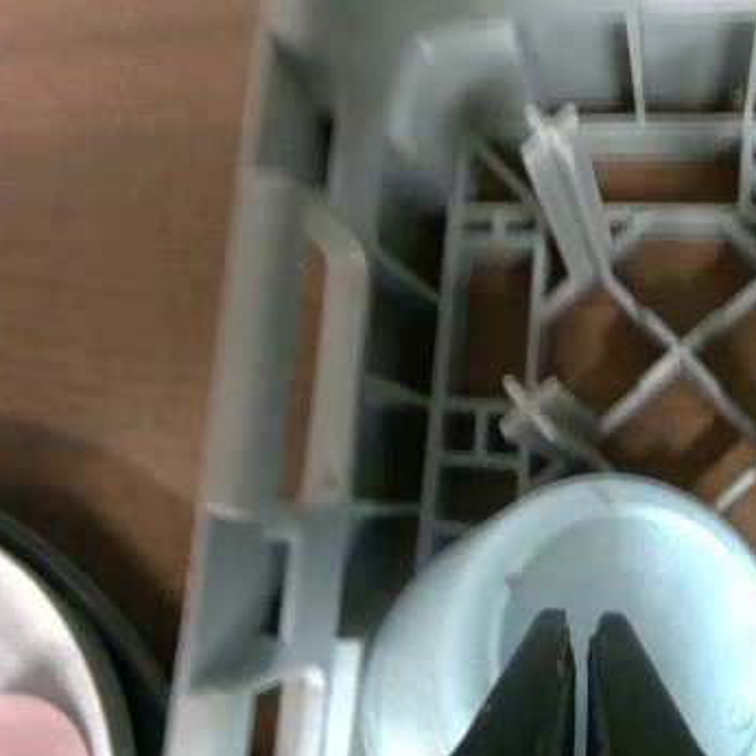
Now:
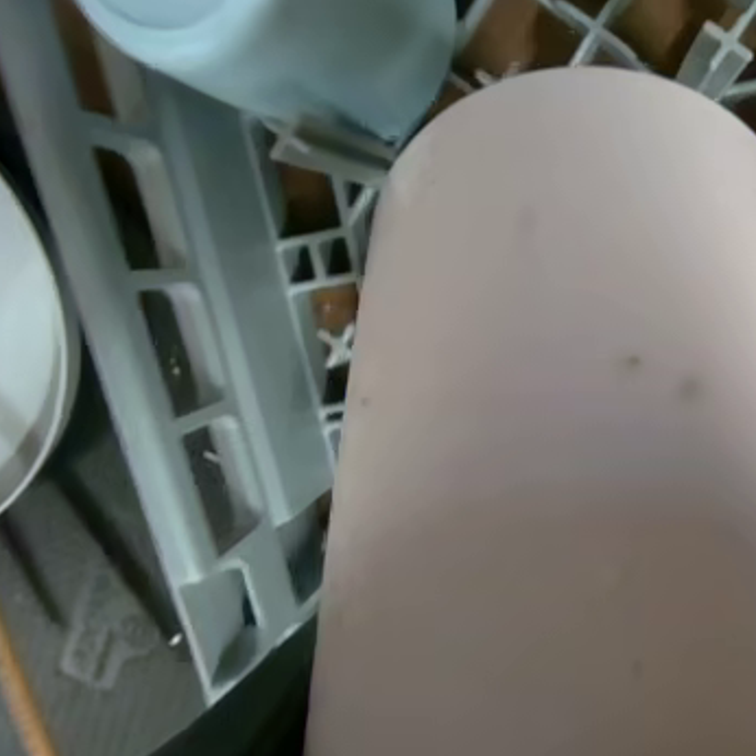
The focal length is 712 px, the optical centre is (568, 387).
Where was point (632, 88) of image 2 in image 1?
moved
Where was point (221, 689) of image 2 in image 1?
on the gripper
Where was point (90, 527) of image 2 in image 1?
out of view
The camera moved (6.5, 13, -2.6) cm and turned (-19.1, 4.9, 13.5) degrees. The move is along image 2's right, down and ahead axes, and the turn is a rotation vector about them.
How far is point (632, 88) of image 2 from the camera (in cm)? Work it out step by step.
Same point in image 1: it moved, so can't triangulate
Depth: about 8.5 cm
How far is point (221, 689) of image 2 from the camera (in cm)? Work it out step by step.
Same point in image 1: it moves with the camera, so can't triangulate
Depth: about 8.0 cm
